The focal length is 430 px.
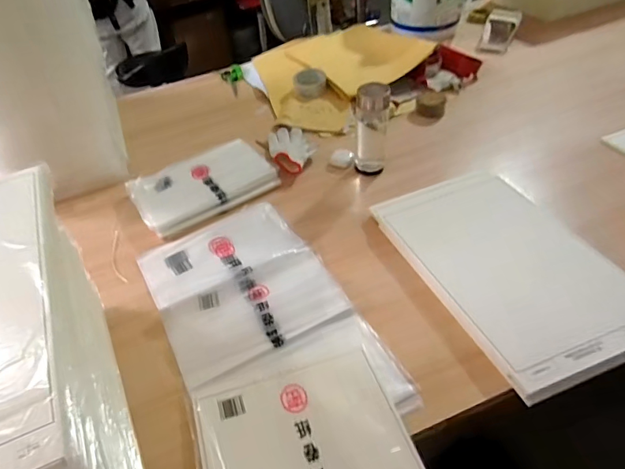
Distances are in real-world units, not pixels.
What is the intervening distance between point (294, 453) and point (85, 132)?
2.440ft

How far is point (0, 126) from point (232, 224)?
1.644 ft

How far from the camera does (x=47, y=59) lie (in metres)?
0.76

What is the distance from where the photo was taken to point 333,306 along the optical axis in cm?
71.7

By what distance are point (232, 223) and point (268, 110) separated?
446mm

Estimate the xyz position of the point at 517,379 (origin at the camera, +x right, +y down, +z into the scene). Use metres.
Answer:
(0.264, 0.189, 0.609)

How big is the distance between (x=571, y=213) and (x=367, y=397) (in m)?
0.64

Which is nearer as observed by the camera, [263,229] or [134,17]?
[263,229]

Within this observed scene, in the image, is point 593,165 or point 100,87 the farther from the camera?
point 593,165

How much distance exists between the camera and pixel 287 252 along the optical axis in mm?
794

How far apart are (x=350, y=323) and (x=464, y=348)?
0.17 meters

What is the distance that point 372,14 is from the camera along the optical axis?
260.9 cm

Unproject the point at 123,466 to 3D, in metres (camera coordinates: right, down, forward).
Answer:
(-0.205, 0.250, 0.452)

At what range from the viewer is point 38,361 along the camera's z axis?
0.32 m

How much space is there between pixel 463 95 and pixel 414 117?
12.2cm

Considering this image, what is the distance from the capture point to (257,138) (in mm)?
1081

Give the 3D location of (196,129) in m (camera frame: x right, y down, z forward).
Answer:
(-0.322, -0.291, 1.161)

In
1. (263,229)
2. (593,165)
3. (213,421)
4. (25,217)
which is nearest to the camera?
(25,217)

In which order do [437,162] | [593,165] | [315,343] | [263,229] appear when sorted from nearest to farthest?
[315,343], [263,229], [593,165], [437,162]

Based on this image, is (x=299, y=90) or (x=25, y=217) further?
(x=299, y=90)

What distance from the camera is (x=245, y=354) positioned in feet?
2.18

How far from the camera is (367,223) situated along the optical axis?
0.85 metres

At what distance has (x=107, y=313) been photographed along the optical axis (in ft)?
2.35
